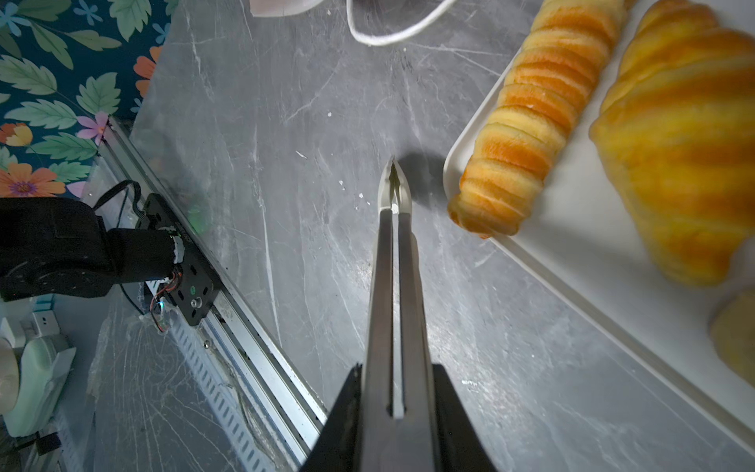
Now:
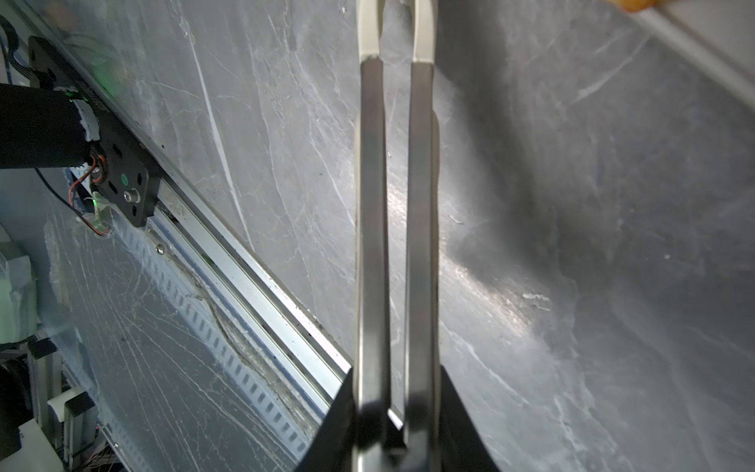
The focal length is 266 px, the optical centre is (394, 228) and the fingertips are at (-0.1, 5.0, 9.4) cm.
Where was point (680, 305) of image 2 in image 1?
[546, 387]
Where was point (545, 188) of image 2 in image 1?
[466, 312]
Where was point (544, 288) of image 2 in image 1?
[473, 377]
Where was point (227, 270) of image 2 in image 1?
[257, 362]
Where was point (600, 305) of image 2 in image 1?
[505, 388]
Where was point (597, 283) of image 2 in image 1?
[502, 373]
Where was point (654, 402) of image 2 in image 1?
[548, 460]
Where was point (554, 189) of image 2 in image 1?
[470, 313]
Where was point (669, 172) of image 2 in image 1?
[523, 308]
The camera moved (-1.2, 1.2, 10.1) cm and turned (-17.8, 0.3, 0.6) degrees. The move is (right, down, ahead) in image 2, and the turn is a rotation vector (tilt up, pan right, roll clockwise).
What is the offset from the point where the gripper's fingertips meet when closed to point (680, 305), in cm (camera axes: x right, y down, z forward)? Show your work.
Match in image 1: (546, 387)
Lens distortion: small
Corrected for the turn = (546, 387) rotated by (17.8, -0.3, -0.6) degrees = (527, 288)
Shift in x = 527 − 680 = -153 px
Pixels from centre = 527 − 394 = 133 px
Depth = (focal length × move right − pixels from centre × move ahead) / shift = (266 × (-1.2) − 133 × 10.1) / (-153) = (-319.2 − 1343.3) / (-153) = -1662.5 / (-153) = 10.9 cm
Right of the camera ≈ 11.8 cm
Down from the camera ≈ 3.0 cm
From the fingertips = (right, down, depth) − fingertips = (11.8, 3.0, 10.9) − (-0.1, 5.0, 9.4) = (11.9, -2.0, 1.5) cm
Is that point where the fingertips would close? no
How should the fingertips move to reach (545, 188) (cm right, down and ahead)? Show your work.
Match in image 1: (466, 312)
Lens distortion: small
Corrected for the turn = (466, 312) rotated by (17.8, -0.3, -0.6) degrees = (462, 226)
Shift in x = 462 − 545 = -83 px
Pixels from centre = 462 − 394 = 68 px
Depth = (focal length × move right − pixels from centre × move ahead) / shift = (266 × (-1.2) − 68 × 10.1) / (-83) = (-319.2 − 686.8) / (-83) = -1006 / (-83) = 12.1 cm
Right of the camera = (x − centre x) × depth / focal length = (545 − 394) × 12.1 / 266 = 6.9 cm
Down from the camera = (y − centre y) × depth / focal length = (188 − 228) × 12.1 / 266 = -1.8 cm
From the fingertips = (right, down, depth) − fingertips = (6.9, -1.8, 12.1) − (-0.1, 5.0, 9.4) = (7.0, -6.8, 2.7) cm
Is that point where the fingertips would close? no
